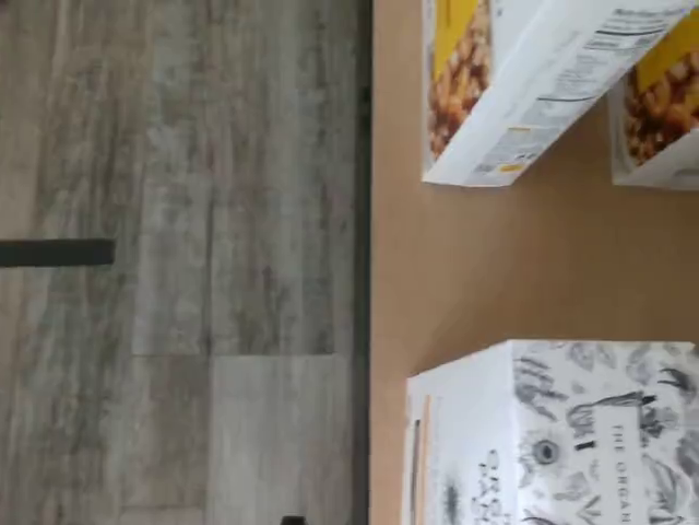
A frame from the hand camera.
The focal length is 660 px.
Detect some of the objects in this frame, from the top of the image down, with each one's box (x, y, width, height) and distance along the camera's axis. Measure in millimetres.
white yellow food box: [422, 0, 273, 186]; 294 mm
white yellow food box: [608, 9, 91, 181]; 389 mm
white floral box: [402, 340, 297, 185]; 209 mm

